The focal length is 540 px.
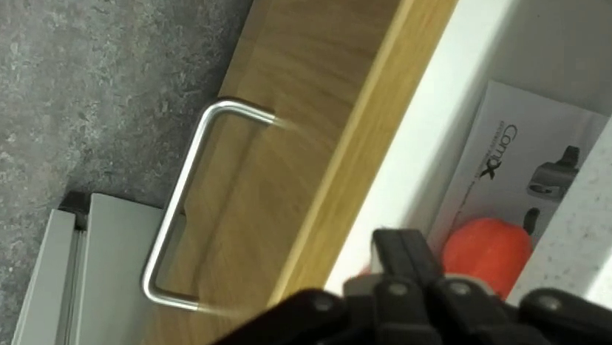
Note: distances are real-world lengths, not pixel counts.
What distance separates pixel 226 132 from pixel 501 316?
0.198m

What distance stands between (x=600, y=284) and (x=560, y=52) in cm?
19.2

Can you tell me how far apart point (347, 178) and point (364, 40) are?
0.045 m

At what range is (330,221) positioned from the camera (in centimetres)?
17.8

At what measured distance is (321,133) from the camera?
0.185 meters

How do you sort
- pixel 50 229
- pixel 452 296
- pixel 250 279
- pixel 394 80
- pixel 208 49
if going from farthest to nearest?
pixel 208 49, pixel 50 229, pixel 250 279, pixel 394 80, pixel 452 296

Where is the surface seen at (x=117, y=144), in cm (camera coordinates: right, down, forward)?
(-33.5, -4.9, 96.2)

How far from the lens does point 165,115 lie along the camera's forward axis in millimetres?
970

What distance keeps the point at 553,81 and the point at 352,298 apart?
265 mm

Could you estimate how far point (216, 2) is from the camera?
3.063ft

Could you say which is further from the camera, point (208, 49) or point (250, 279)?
point (208, 49)

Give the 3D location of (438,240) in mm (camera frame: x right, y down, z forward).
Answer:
(84, 44, 346)

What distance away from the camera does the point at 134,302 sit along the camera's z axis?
2.201ft

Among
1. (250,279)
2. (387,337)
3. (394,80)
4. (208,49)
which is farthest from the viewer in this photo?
(208,49)

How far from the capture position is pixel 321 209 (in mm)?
176

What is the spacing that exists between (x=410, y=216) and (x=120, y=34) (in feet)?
2.380

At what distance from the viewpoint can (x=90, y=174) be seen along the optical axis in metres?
0.964

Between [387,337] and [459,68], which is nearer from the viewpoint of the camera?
[387,337]

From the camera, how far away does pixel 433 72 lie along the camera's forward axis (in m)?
0.313

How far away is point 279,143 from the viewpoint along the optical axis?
0.713ft

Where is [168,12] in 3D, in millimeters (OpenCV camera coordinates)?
(-232, -268, 917)

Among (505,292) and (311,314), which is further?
(505,292)

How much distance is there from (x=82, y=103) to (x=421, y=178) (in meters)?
0.752
